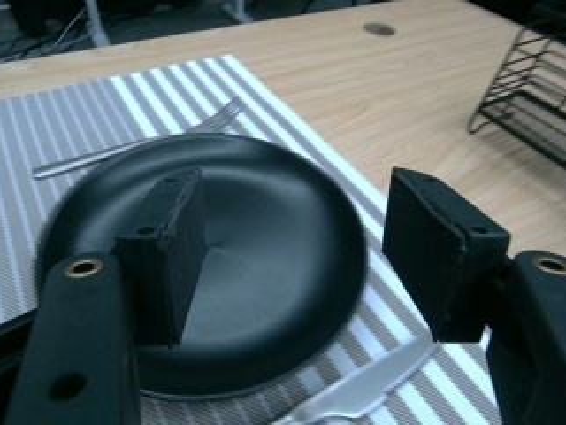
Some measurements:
Estimate how far point (x=229, y=363) lies from point (x=565, y=202) in the physical scene.
A. 71.0 cm
B. 33.2 cm
C. 151.8 cm
D. 15.6 cm
-> B
Estimate how far point (x=483, y=45) lies from point (x=214, y=374) in the physical scene.
A. 115.1 cm
B. 215.9 cm
C. 61.3 cm
-> C
Estimate how far point (x=563, y=248) lies from point (x=115, y=27) in the physical scene.
A. 223.7 cm
B. 63.4 cm
C. 119.1 cm
-> A
Distance from camera: which is greater, point (x=229, y=363) or point (x=483, y=45)?
A. point (x=483, y=45)
B. point (x=229, y=363)
-> A
